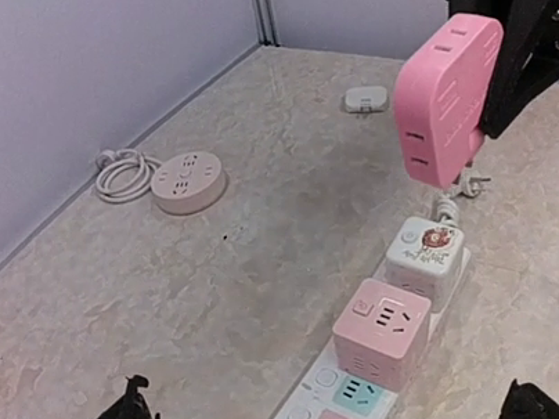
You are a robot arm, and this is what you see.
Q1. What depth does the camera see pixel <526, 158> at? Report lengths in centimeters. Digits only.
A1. 58.5

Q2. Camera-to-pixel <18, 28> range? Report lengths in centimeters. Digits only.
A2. 58.3

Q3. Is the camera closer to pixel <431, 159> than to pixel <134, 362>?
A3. Yes.

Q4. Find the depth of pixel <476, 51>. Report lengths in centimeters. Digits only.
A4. 16.9

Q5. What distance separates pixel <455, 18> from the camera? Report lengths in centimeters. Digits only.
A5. 17.4

